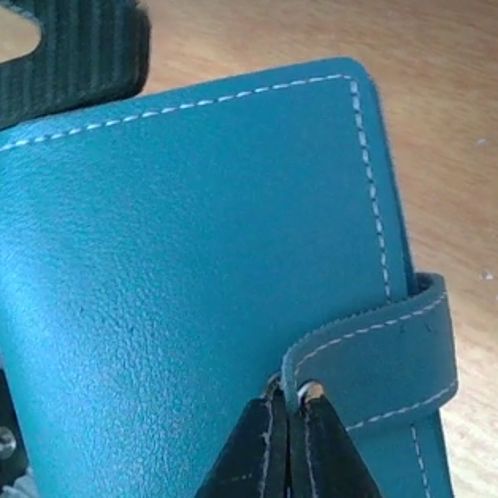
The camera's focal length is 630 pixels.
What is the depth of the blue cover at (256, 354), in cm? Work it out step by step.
Actual size ≈ 7.2 cm
Edges: (17, 406), (448, 313)
Size in pixels = √((448 − 17)² + (406 − 313)²) = 441 px
Distance from the camera = focal length × actual size / size in pixels = 630 × 7.2 / 441 = 10.3 cm
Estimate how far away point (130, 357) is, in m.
0.096
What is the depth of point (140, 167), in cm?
9.2
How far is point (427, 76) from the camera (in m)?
0.227
